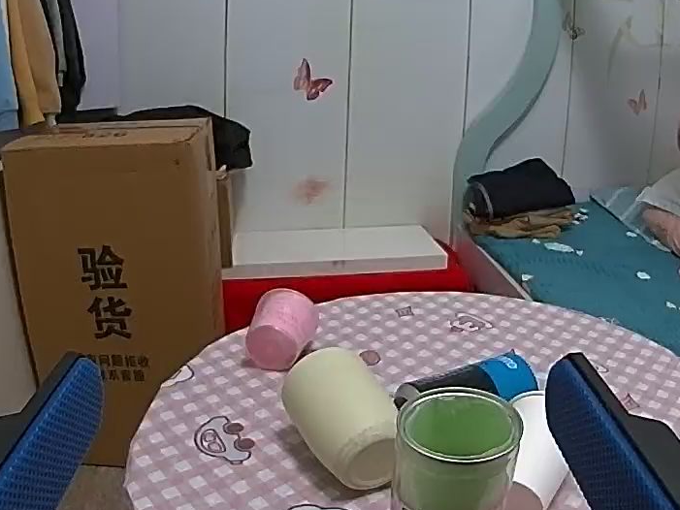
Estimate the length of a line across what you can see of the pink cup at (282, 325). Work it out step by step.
Actual size: about 8.6 cm
Edges: (262, 368), (299, 293)
Size in the image = sqrt((299 - 262)^2 + (368 - 293)^2) = 84 px
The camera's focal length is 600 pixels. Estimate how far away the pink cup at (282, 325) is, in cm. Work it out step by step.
Depth = focal length * actual size / size in the image = 600 * 8.6 / 84 = 61.4 cm
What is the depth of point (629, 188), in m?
1.930
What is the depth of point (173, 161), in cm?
113.5
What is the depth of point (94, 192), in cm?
113.7
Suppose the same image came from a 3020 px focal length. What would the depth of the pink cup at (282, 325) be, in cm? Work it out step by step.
Depth = focal length * actual size / size in the image = 3020 * 8.6 / 84 = 309.2 cm
